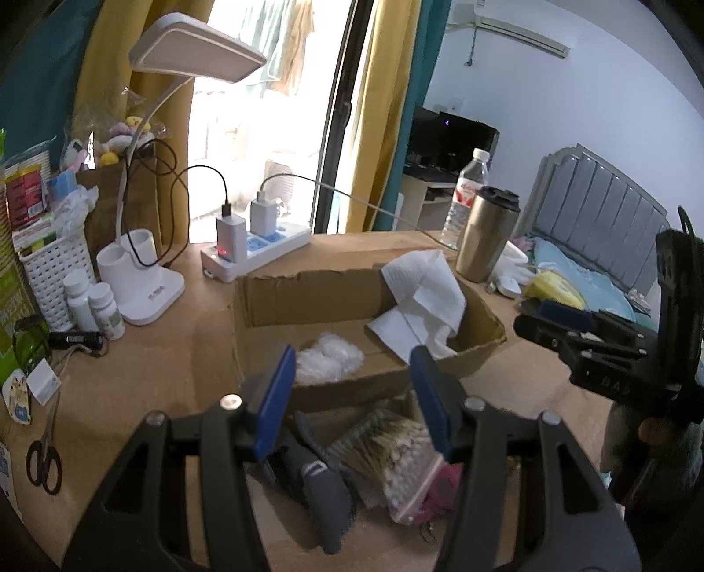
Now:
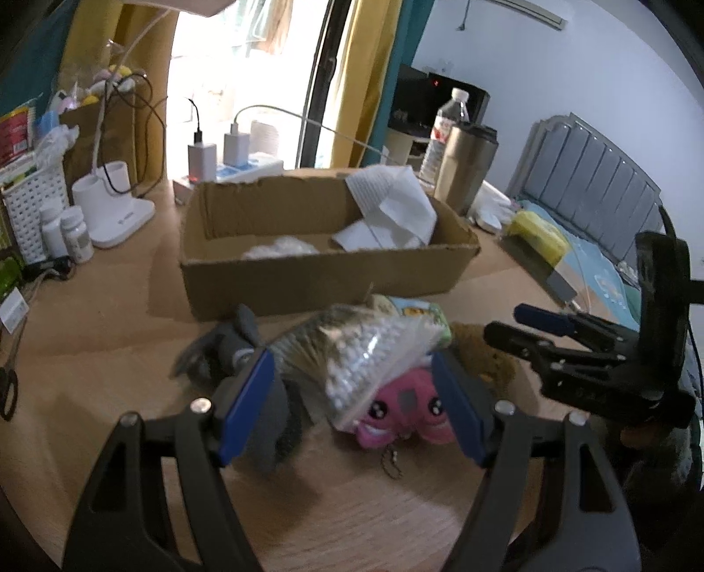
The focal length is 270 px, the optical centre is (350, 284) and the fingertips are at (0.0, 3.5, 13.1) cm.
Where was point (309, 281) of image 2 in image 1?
[357, 389]
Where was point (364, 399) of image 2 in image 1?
[414, 496]
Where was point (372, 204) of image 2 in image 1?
[406, 293]
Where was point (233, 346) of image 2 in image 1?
[298, 456]
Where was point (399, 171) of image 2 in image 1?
[430, 256]
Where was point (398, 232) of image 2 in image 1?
[430, 319]
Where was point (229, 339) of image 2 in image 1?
[293, 450]
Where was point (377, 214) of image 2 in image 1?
[411, 303]
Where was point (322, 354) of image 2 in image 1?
[378, 462]
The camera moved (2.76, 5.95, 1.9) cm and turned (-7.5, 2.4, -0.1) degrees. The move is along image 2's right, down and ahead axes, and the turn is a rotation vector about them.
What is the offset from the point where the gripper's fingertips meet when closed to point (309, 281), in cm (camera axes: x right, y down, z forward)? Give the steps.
Match in image 1: (357, 389)
Lens distortion: too large to triangulate
Depth by eye ≈ 19.4 cm
Right of the camera = (x - centre x) * depth / focal length = (309 - 350) * 19.4 / 270 = -2.9 cm
Down from the camera = (y - centre y) * depth / focal length = (281 - 284) * 19.4 / 270 = -0.2 cm
From the fingertips = (right, down, depth) - fingertips = (-2.9, -0.2, 19.4) - (0.0, 3.5, 13.1) = (-2.9, -3.7, 6.3) cm
Between the fingers? no
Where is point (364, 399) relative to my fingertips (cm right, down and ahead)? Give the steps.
Match in image 1: (414, 496)
Lens distortion: too large to triangulate
Depth by eye ≈ 12.7 cm
Right of the camera ≈ 0.7 cm
Down from the camera ≈ 5.8 cm
From the fingertips = (right, down, depth) - fingertips = (0.7, 5.8, 12.7) - (0.0, 3.5, 13.1) = (0.7, 2.3, -0.4) cm
Between the fingers? no
